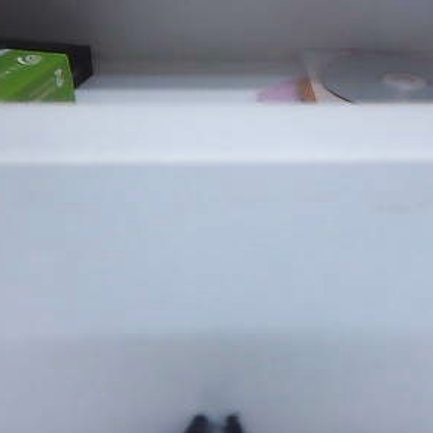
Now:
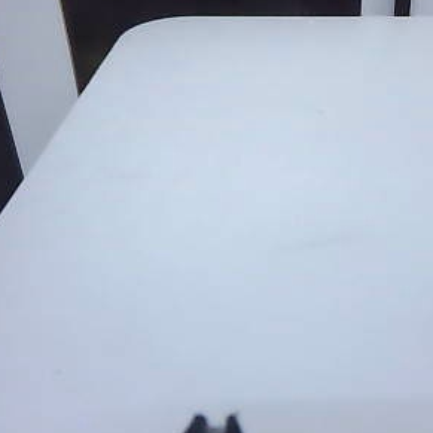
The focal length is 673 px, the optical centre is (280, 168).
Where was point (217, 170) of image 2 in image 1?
out of view
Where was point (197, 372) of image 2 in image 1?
out of view
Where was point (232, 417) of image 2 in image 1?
moved
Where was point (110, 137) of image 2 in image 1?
out of view
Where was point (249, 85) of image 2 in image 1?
out of view
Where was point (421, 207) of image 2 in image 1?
out of view
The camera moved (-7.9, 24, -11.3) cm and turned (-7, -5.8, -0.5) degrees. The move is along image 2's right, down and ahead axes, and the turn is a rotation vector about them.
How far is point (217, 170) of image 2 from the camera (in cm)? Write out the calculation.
Match in image 1: out of view, so can't triangulate
Estimated depth ≈ 35.5 cm
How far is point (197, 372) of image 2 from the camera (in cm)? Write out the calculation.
Match in image 1: out of view, so can't triangulate
Estimated depth ≈ 24.1 cm
